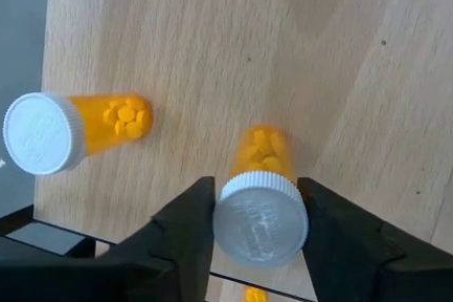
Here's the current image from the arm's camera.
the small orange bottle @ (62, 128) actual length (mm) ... 59
